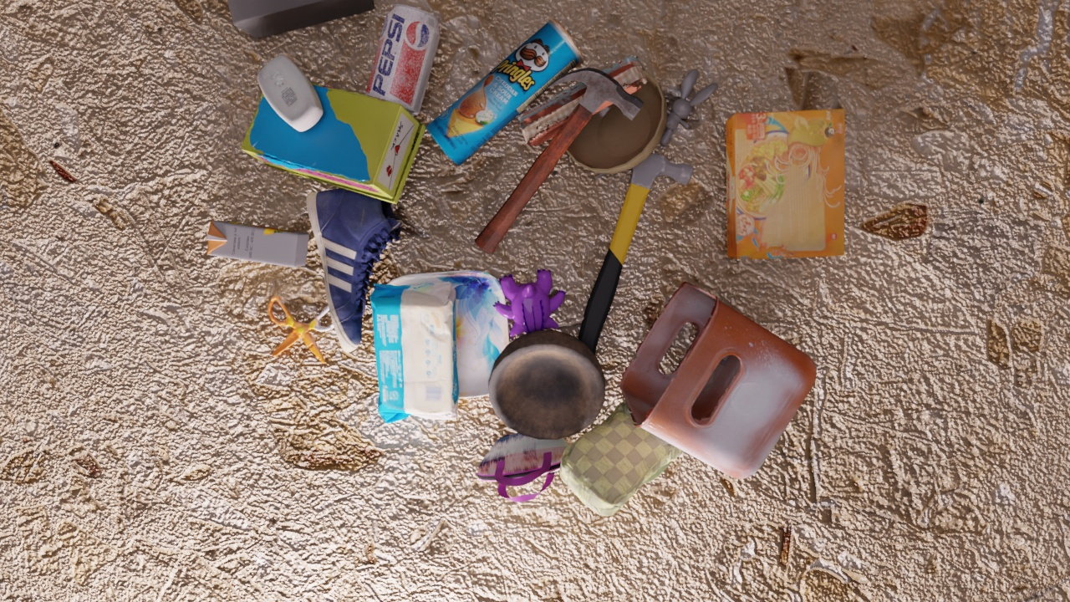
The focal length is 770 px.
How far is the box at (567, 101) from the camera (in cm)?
102.7
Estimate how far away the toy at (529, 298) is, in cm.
109.5
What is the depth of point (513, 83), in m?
1.020
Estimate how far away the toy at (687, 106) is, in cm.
107.2
